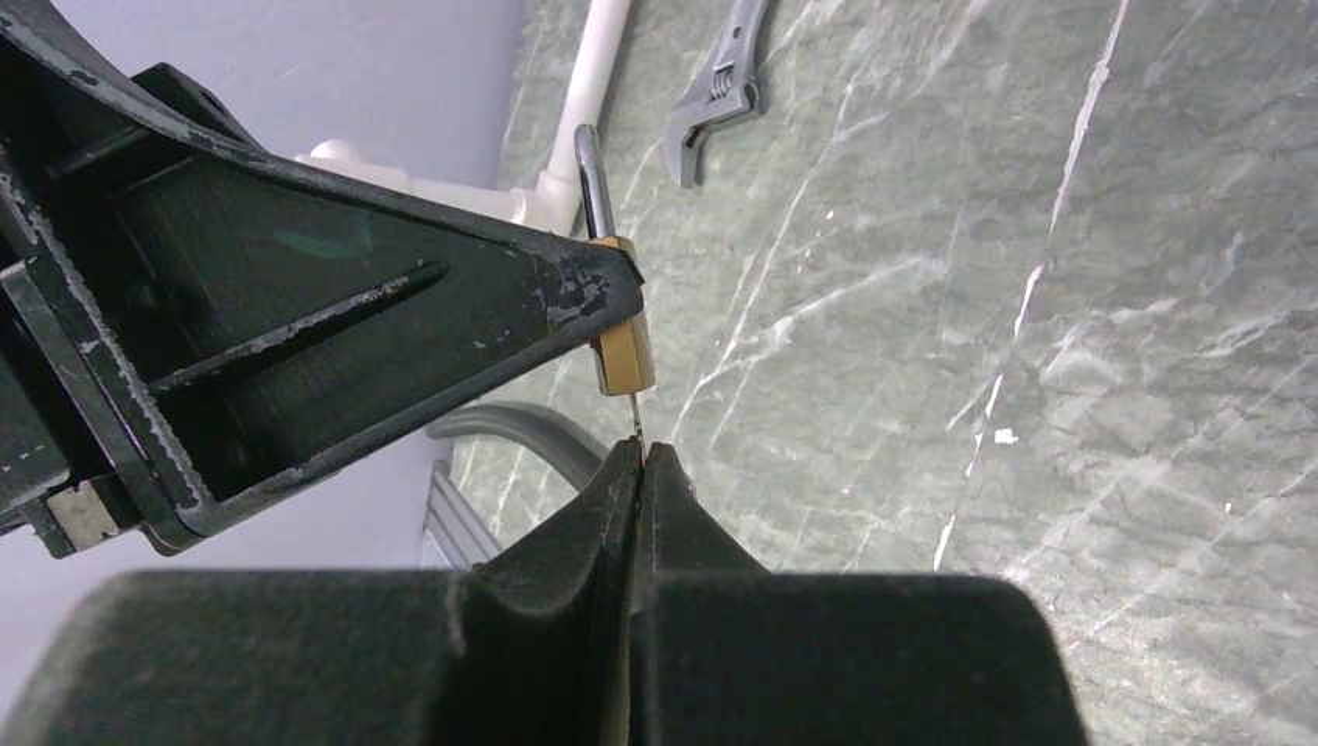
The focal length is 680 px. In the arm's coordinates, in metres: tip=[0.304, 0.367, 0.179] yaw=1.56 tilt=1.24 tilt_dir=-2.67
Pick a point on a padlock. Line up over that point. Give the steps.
Padlock: pixel (627, 350)
Going straight down, the gripper lands at: (645, 454)
Error right in the picture ~ 0.015 m (measured in the arm's xy plane; from this camera angle, the point appears left of the landing spot)
Error up in the picture ~ 0.020 m
Picture right, in the arm's axes = (cos(yaw), sin(yaw)) = (cos(1.56), sin(1.56)) = (0.011, 1.000)
Picture up, in the arm's axes = (-sin(yaw), cos(yaw)) = (-1.000, 0.011)
Move = error right * picture right + error up * picture up = 0.015 * (0.011, 1.000) + 0.020 * (-1.000, 0.011) = (-0.020, 0.015) m
New position = tip + move = (0.304, 0.367) + (-0.020, 0.015) = (0.284, 0.382) m
Length of the move = sqrt((-0.020)**2 + 0.015**2) = 0.025 m
Already lined up (within 0.02 m)? 0.025 >= 0.02, so no
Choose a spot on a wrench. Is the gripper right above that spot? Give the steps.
Wrench: pixel (717, 106)
Going straight down, the gripper lands at: (645, 454)
Error right in the picture ~ -0.134 m (measured in the arm's xy plane; from this camera angle, the point appears right of the landing spot)
Error up in the picture ~ 0.184 m
Picture right, in the arm's axes = (cos(yaw), sin(yaw)) = (cos(1.56), sin(1.56)) = (0.011, 1.000)
Picture up, in the arm's axes = (-sin(yaw), cos(yaw)) = (-1.000, 0.011)
Move = error right * picture right + error up * picture up = -0.134 * (0.011, 1.000) + 0.184 * (-1.000, 0.011) = (-0.185, -0.132) m
New position = tip + move = (0.304, 0.367) + (-0.185, -0.132) = (0.119, 0.235) m
Length of the move = sqrt((-0.185)**2 + (-0.132)**2) = 0.227 m
Lined up (within 0.02 m)? 0.227 >= 0.02, so no
